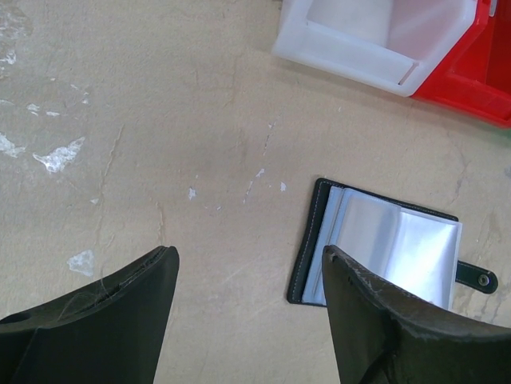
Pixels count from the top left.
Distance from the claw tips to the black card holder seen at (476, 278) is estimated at 278 millimetres.
